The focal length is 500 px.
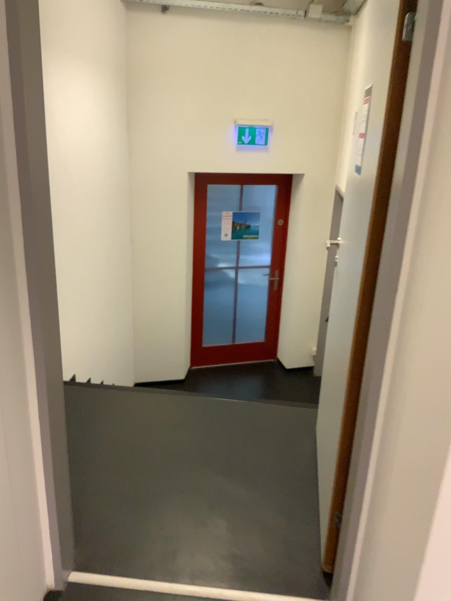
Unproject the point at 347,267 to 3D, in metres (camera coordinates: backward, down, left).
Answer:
(-1.90, -0.10, -0.47)

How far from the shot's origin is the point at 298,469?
2.33m

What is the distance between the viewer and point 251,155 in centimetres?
461

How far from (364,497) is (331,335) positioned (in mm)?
740

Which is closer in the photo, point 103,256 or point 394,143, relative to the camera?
point 394,143

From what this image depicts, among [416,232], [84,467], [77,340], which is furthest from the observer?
[77,340]

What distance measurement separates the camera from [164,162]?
4.39 m

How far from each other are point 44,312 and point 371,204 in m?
0.97

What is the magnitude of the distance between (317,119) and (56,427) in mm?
3971

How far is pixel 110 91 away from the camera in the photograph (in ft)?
12.4

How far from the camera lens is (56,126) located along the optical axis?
9.32 feet

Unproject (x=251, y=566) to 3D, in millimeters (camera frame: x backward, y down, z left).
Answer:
(-1802, 973, -96)

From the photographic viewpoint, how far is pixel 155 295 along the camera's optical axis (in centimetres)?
475

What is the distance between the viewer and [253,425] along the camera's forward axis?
8.78 feet

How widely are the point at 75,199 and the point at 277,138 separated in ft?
7.00

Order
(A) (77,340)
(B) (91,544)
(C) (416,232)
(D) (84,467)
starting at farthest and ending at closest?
(A) (77,340), (D) (84,467), (B) (91,544), (C) (416,232)

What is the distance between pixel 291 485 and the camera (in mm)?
2223

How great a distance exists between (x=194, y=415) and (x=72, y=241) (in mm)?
1459

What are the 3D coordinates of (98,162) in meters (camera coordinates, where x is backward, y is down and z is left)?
(-3.63, -0.95, 0.91)

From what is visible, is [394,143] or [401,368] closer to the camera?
[401,368]

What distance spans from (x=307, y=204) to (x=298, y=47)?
1.40 m

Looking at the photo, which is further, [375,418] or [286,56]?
[286,56]

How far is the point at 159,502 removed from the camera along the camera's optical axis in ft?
6.85
